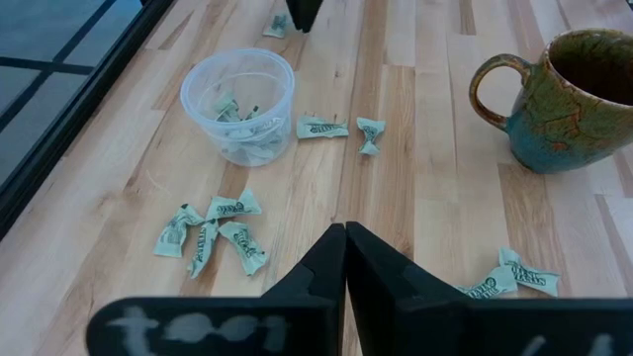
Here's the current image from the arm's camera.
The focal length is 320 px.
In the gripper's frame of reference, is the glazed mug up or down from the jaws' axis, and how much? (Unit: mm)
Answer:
34 up
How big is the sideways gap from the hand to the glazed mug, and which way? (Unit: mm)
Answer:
184 right
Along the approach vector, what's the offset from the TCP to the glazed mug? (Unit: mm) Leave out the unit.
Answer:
164
